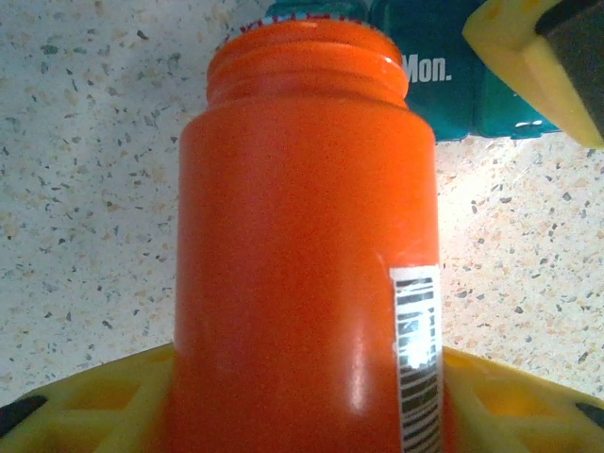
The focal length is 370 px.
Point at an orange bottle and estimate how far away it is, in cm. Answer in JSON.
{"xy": [302, 263], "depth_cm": 5.5}
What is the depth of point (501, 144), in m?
0.127
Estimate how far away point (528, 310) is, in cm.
14.4
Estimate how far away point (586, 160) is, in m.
0.129
